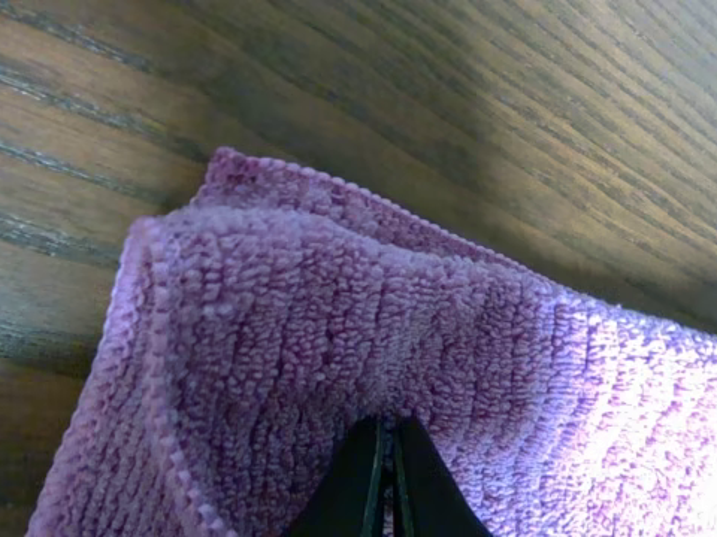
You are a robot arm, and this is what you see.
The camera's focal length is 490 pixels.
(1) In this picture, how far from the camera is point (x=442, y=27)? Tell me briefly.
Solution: Point (x=442, y=27) lies at roughly 106 millimeters from the camera.
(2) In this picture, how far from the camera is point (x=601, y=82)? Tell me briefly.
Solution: Point (x=601, y=82) lies at roughly 129 millimeters from the camera.
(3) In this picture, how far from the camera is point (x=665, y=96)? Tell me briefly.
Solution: Point (x=665, y=96) lies at roughly 141 millimeters from the camera.
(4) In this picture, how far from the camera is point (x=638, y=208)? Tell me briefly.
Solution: Point (x=638, y=208) lies at roughly 138 millimeters from the camera.
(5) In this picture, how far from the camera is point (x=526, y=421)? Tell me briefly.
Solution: Point (x=526, y=421) lies at roughly 104 millimeters from the camera.
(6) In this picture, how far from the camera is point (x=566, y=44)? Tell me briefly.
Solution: Point (x=566, y=44) lies at roughly 123 millimeters from the camera.
